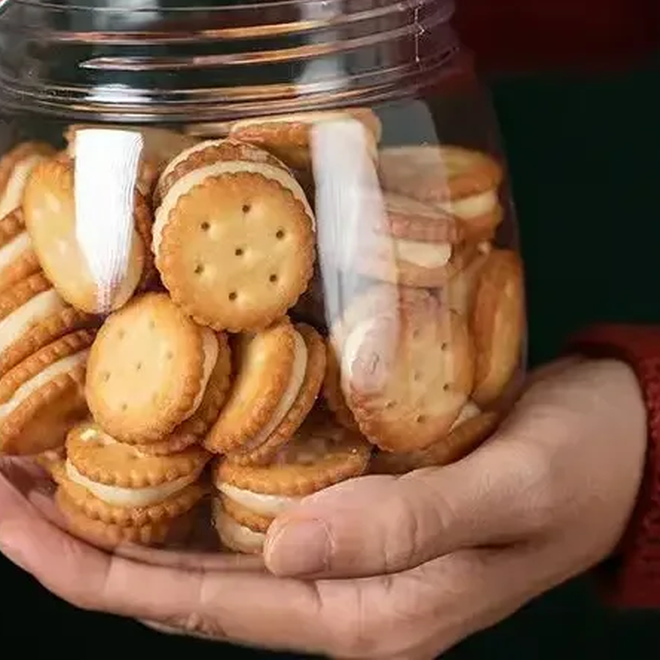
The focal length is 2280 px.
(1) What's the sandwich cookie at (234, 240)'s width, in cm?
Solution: I'd estimate 3.9 cm.
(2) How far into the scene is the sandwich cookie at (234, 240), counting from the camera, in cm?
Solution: Somewhere near 47.6 cm.
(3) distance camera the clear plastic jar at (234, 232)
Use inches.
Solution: About 18.8 in.
